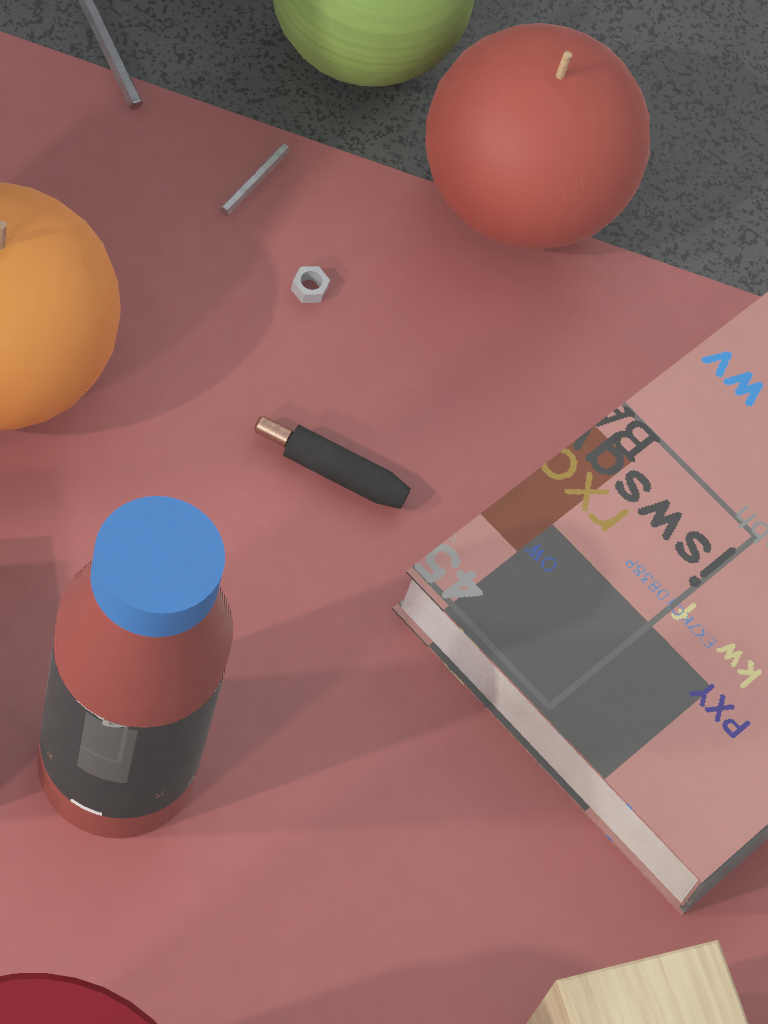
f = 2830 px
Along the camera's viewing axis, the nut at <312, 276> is 32.9in out.
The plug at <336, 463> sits 31.5in from the camera.
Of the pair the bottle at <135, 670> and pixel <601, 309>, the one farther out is pixel <601, 309>.
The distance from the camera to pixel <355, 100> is 34.3in.
